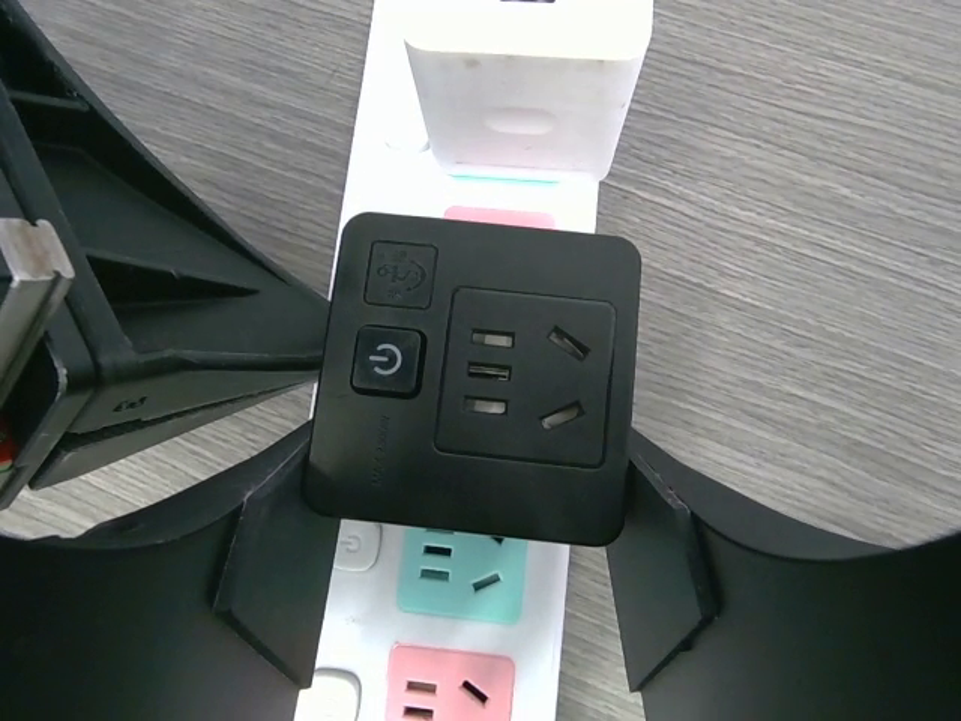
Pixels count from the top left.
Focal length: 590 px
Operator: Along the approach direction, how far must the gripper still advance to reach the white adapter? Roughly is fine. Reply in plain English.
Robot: Approximately 5 centimeters.
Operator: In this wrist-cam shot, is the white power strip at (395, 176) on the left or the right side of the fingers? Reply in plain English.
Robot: It's left for the white power strip at (395, 176).
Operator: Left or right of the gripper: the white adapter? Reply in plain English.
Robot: Right, no doubt.
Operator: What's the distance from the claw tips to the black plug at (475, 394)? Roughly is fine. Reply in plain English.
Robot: Distance is 5 centimeters.
